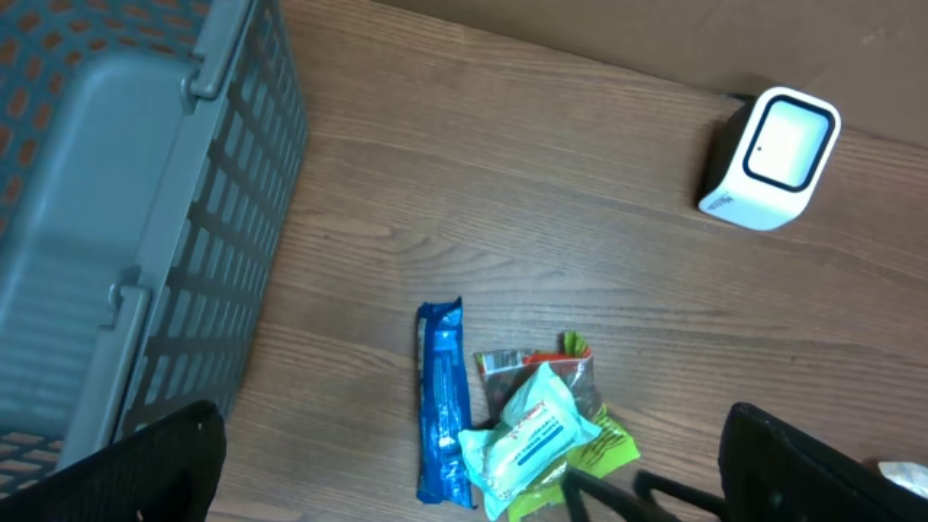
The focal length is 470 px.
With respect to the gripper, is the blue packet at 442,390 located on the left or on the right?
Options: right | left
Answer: left
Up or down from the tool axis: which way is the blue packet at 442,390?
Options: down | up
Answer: down
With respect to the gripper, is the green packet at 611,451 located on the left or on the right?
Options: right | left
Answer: right
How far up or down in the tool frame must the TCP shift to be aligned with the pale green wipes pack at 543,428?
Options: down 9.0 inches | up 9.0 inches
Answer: down 9.0 inches
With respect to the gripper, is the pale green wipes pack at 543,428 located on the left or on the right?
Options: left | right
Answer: right
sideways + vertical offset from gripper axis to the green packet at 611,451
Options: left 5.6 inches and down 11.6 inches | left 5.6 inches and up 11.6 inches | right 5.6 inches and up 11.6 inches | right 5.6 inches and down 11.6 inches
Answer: right 5.6 inches and down 11.6 inches
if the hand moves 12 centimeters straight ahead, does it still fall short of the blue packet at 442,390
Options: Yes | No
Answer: Yes
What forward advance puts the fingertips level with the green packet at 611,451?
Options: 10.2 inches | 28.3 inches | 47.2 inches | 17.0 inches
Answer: 10.2 inches
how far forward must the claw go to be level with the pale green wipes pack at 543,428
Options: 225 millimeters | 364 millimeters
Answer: 225 millimeters
